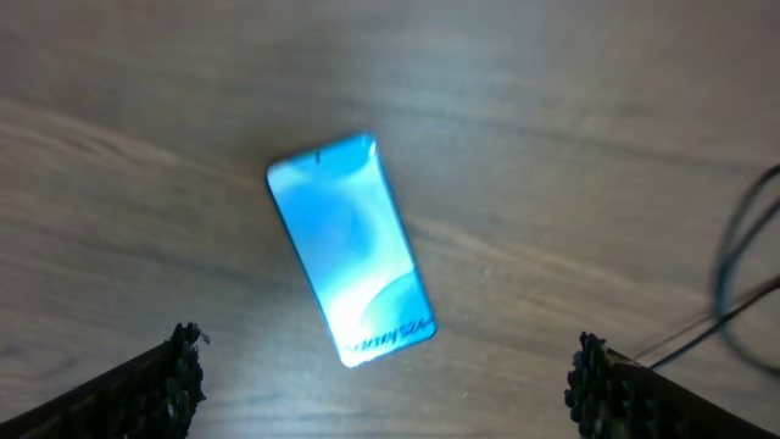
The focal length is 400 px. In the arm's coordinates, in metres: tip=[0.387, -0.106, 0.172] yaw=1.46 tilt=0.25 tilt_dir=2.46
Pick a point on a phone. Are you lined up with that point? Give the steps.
Phone: at (329, 187)
Going straight down, the gripper lands at: (353, 209)
Gap right in the image: about -0.015 m
Gap up in the image: about 0.014 m
Image right, in the arm's axes = (cos(yaw), sin(yaw)) = (cos(1.46), sin(1.46)) = (0.111, 0.994)
Image up, in the arm's axes = (-sin(yaw), cos(yaw)) = (-0.994, 0.111)
Move = gap right * image right + gap up * image up = -0.015 * (0.111, 0.994) + 0.014 * (-0.994, 0.111) = (-0.016, -0.013) m
New position = tip + move = (0.387, -0.106) + (-0.016, -0.013) = (0.371, -0.119) m
Distance to move = sqrt((-0.016)^2 + (-0.013)^2) = 0.021 m
Lined up (within 0.02 m)? 0.021 >= 0.02, so no
